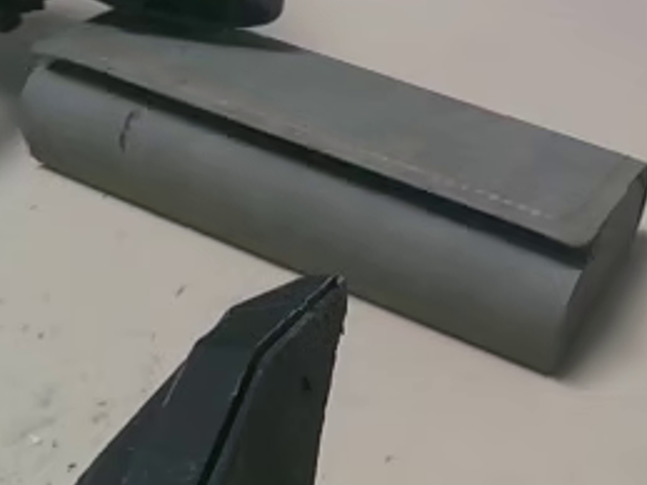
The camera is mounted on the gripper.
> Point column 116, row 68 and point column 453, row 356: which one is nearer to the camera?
point column 453, row 356
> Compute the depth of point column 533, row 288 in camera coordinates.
8.0 inches
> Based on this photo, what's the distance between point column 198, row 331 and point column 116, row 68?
2.8 inches
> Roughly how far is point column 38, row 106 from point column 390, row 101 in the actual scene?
3.5 inches
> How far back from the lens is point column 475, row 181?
8.5 inches
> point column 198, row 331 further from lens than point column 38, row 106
no
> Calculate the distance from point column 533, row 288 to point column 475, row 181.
1.1 inches
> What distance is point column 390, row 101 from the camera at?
9.7 inches
